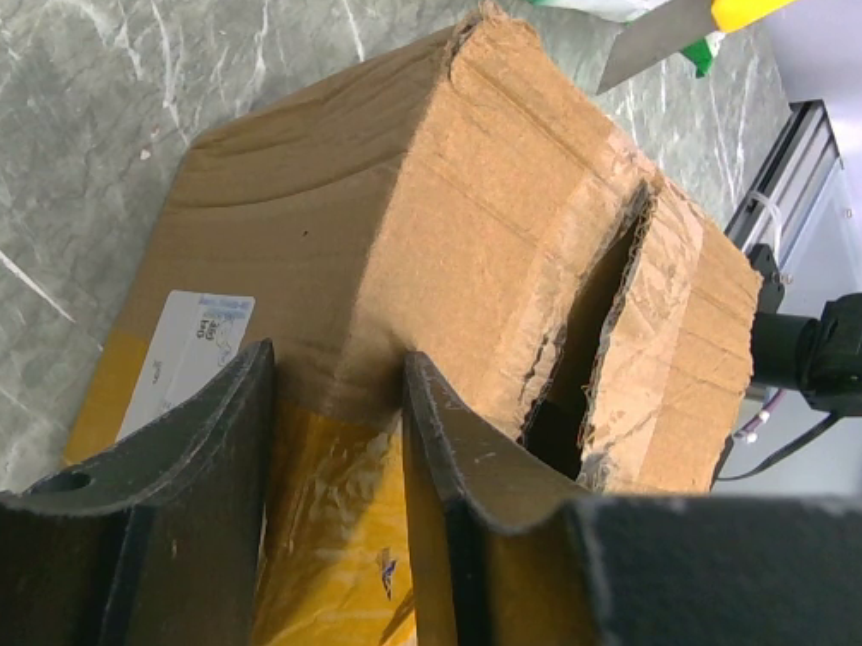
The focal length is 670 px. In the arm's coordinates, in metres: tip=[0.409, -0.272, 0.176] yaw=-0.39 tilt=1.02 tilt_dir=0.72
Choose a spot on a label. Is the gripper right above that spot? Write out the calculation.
Label: pixel (203, 326)
Where the gripper would land: (339, 363)
Gap right in the picture ≈ -0.009 m
Gap up in the picture ≈ 0.005 m
Picture right, in the arm's axes = (cos(yaw), sin(yaw)) = (cos(-0.39), sin(-0.39)) = (0.925, -0.380)
Picture up, in the arm's axes = (-sin(yaw), cos(yaw)) = (0.380, 0.925)
Move = gap right * picture right + gap up * picture up = -0.009 * (0.925, -0.380) + 0.005 * (0.380, 0.925) = (-0.006, 0.008) m
Target = tip + move = (0.409, -0.272) + (-0.006, 0.008) = (0.403, -0.264) m
Length of the move = sqrt((-0.006)^2 + 0.008^2) = 0.010 m
Lined up (within 0.02 m)? 0.010 < 0.02, so yes
